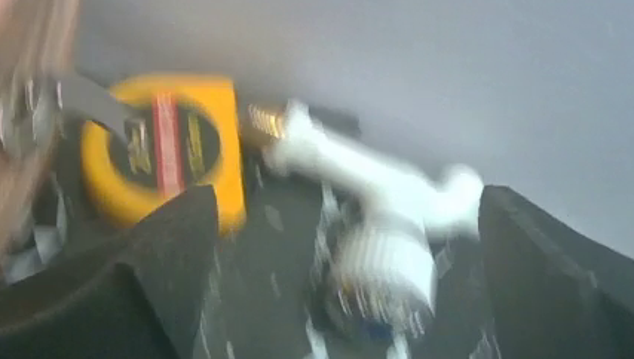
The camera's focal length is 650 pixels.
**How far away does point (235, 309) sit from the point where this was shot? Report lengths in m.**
0.243 m

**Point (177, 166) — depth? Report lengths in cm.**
23.4 cm

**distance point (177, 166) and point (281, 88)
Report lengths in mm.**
50 mm

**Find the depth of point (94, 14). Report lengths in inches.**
9.3 in

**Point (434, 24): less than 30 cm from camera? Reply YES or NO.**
YES

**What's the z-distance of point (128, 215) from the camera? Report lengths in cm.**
22.6 cm

